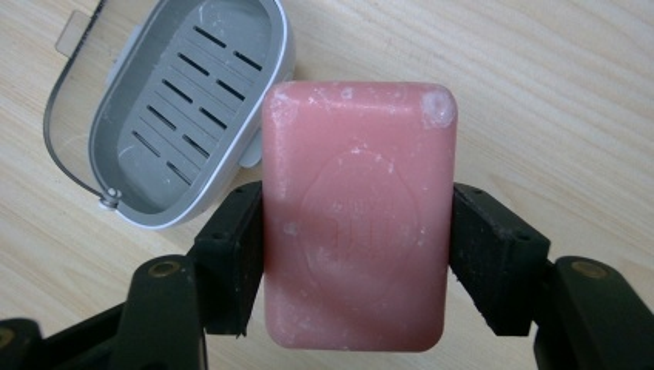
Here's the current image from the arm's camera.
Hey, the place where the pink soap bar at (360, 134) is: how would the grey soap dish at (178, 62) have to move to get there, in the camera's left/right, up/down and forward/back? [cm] 9cm to the right, 5cm down and 10cm back
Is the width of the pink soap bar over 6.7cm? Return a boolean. false
